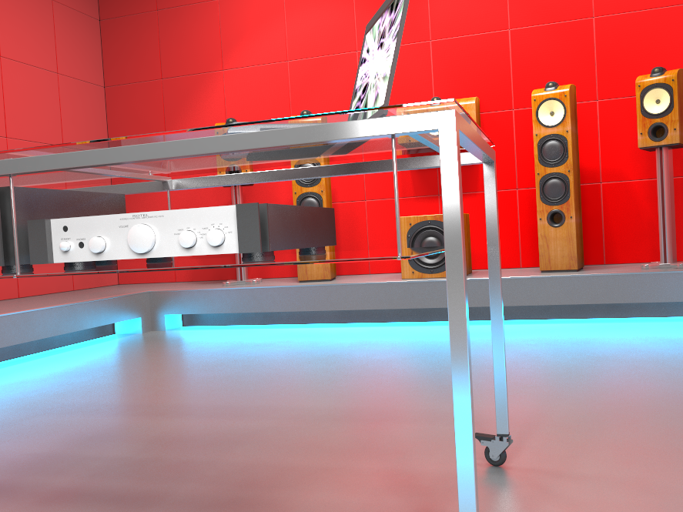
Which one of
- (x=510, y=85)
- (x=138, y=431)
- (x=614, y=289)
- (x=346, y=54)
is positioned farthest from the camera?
(x=346, y=54)

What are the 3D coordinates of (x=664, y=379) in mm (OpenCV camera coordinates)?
(1024, 394, 2146)

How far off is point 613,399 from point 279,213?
4.28 ft

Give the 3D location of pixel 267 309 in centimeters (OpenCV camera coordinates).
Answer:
(-43, 32, 401)

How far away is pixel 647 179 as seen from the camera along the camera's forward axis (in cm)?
406

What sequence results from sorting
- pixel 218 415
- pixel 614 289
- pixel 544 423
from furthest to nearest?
1. pixel 614 289
2. pixel 218 415
3. pixel 544 423

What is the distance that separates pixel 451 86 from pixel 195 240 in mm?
3595

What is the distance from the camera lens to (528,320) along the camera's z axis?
3.70 m

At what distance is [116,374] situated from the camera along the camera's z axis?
112 inches

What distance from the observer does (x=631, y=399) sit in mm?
1931

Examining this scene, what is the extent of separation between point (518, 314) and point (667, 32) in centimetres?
190

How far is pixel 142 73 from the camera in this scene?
5.11 m

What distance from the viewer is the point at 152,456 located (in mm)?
1684

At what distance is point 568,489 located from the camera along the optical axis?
1.31 meters

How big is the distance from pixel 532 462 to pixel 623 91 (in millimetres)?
3242

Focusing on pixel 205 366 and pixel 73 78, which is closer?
pixel 205 366

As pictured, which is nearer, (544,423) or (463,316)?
(463,316)

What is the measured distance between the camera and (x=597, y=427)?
1689 millimetres

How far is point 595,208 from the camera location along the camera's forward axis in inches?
164

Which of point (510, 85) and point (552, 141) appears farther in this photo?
point (510, 85)

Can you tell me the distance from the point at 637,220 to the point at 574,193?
66 cm

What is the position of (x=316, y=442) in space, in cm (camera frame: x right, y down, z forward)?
(-6, 47, 172)

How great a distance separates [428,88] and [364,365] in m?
2.36
